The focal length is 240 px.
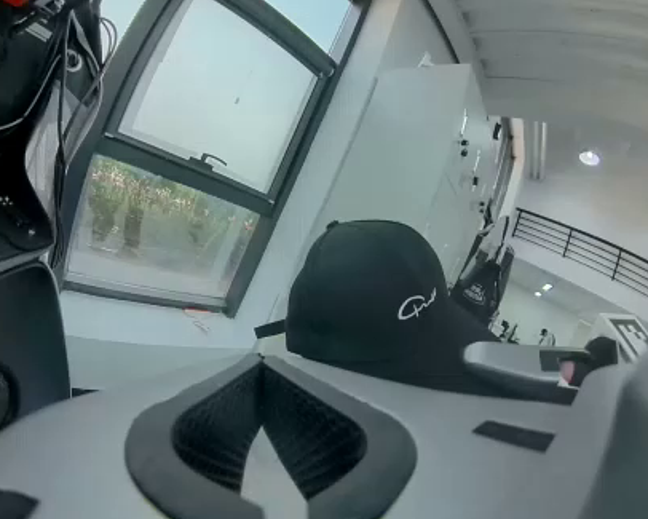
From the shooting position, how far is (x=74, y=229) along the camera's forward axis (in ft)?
2.08

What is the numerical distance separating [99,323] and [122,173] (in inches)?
24.74

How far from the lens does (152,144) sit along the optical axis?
735 mm

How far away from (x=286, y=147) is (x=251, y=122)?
9.34 inches

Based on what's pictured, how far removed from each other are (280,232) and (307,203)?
0.21m

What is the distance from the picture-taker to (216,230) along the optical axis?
43.75 inches

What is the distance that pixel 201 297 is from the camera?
1189 millimetres

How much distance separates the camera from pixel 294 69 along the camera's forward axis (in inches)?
40.47

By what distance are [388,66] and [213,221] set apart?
1193 mm

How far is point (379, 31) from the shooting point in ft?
3.34

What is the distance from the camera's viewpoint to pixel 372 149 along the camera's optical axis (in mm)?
948

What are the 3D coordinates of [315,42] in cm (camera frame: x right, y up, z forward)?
(2.2, 119.1, 105.5)

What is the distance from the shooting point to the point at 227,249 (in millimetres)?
1196

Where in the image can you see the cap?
(379, 299)

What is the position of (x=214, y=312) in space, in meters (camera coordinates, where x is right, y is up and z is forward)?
(-0.598, -0.308, 1.242)

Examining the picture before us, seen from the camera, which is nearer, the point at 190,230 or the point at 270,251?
the point at 190,230

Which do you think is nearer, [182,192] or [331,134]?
[182,192]
